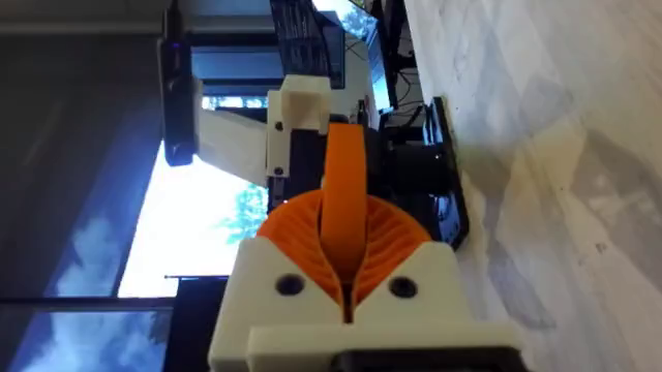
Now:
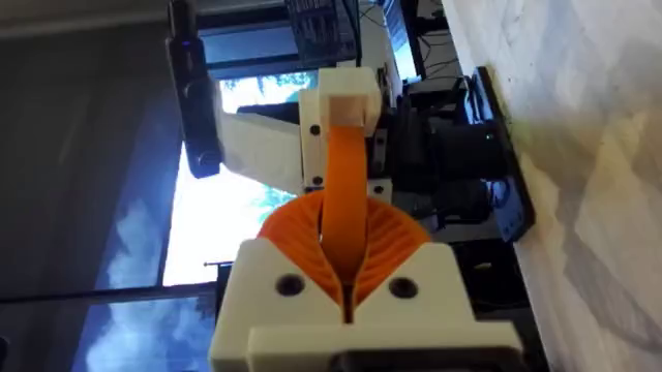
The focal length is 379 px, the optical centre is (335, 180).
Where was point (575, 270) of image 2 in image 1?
[495, 270]
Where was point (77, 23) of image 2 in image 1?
[63, 25]
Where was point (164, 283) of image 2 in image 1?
[120, 295]
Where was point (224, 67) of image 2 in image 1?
[208, 84]
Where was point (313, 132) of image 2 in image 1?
[278, 128]
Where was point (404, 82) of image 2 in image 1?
[380, 112]
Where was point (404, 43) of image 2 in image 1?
[381, 76]
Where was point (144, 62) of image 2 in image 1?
[127, 70]
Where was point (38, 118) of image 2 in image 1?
[8, 114]
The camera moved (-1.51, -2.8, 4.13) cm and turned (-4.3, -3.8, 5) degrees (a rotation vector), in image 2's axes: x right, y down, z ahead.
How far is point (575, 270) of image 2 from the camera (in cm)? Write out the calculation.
Match in image 1: (495, 270)
Lens distortion: small
With the camera's turn undone = (495, 270) rotated by (4.3, 3.8, -5) degrees = (529, 227)
Shift in x = 529 - 575 = -46 px
Pixels from centre = 529 - 335 = 194 px
Depth = (focal length * move right - pixels from centre * move ahead) / shift = (379 * (-1.51) - 194 * 4.13) / (-46) = (-572.29 - 801.22) / (-46) = -1373.51 / (-46) = 29.9 cm
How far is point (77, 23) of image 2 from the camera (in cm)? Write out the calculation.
Match in image 1: (63, 25)
Lens distortion: small
With the camera's turn undone = (63, 25) rotated by (4.3, 3.8, -5) degrees = (79, 22)
Shift in x = 79 - 77 = 2 px, too small to triangulate
Depth ≈ 375.2 cm
